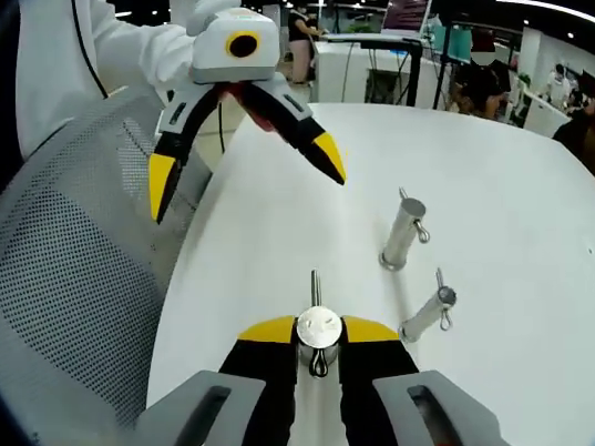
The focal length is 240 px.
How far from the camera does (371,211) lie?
0.237 m

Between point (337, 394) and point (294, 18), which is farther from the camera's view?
point (294, 18)

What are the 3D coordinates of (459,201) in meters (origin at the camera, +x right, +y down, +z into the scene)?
(0.199, -0.025, 0.241)

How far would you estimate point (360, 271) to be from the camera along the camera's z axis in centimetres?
19.0

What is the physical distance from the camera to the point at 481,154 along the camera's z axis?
0.322 m

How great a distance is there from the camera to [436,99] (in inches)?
56.46

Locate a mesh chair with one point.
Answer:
[60, 308]

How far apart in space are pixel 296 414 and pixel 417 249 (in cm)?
17.2

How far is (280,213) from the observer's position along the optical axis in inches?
9.57

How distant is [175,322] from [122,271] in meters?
0.085

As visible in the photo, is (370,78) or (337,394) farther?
(370,78)

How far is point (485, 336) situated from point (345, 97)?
2.069m

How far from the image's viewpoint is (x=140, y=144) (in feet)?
0.705

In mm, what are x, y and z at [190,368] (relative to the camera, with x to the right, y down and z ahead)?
(-80, 108, 136)

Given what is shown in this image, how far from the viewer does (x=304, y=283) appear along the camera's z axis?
0.186 m

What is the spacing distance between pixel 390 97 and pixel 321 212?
1.965m

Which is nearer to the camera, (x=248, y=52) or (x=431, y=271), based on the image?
(x=248, y=52)

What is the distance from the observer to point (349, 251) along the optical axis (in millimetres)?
205
